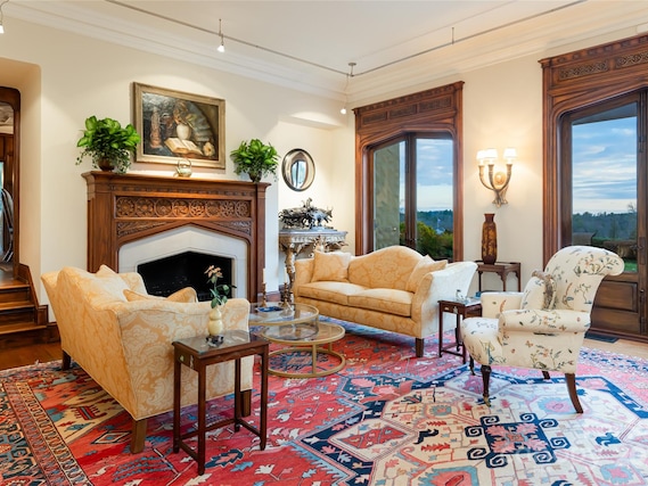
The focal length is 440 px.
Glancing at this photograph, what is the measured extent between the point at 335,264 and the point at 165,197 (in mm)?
2196

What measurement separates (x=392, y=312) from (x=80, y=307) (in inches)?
105

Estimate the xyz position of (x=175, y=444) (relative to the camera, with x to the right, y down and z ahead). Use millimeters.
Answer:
(-800, 1091, 2412)

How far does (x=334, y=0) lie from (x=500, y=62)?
7.72 ft

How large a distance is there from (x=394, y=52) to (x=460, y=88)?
101cm

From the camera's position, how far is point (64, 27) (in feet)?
15.6

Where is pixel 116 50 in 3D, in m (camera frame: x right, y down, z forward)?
(-2.38, -2.21, 5.14)

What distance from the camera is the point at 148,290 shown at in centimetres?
554

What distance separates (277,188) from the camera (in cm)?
660

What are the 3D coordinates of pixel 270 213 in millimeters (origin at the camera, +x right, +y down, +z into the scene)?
(-784, -436, 6519)

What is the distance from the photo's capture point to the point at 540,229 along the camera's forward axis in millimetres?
5155

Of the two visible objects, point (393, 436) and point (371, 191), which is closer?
point (393, 436)

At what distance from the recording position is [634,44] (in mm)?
4421

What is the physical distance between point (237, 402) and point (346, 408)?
2.48 feet

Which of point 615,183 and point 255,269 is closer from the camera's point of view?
point 615,183

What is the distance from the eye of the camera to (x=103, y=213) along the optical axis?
484 cm

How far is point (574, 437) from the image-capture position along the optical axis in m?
2.53

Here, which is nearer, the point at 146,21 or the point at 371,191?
the point at 146,21

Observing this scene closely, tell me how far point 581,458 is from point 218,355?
1.99m

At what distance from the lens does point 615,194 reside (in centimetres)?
475

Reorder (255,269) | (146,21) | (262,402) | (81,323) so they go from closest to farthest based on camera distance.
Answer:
1. (262,402)
2. (81,323)
3. (146,21)
4. (255,269)

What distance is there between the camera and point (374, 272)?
5250mm

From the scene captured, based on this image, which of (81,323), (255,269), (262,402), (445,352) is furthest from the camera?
(255,269)
